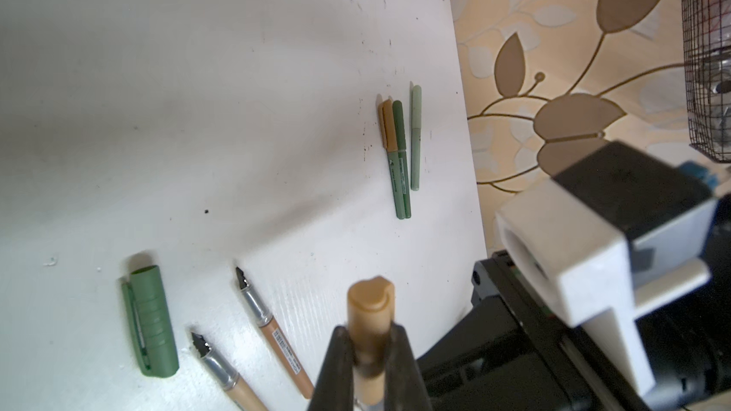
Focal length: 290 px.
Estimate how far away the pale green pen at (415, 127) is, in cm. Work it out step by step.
Real size ~ 13.8 cm
Opposite edges: (415, 190), (416, 85)
Size in the image = sqrt((416 - 415)**2 + (190 - 85)**2) = 105 px
Depth = focal length * real size / size in the image = 290 * 13.8 / 105 = 38.1 cm
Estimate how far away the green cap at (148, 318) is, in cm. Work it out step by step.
Real size ~ 5.7 cm
Opposite edges: (138, 269), (161, 377)
Size in the image = sqrt((161 - 138)**2 + (377 - 269)**2) = 110 px
Depth = focal length * real size / size in the image = 290 * 5.7 / 110 = 15.0 cm
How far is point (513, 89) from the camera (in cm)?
57.7
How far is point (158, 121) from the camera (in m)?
0.171
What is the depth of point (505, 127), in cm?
60.3
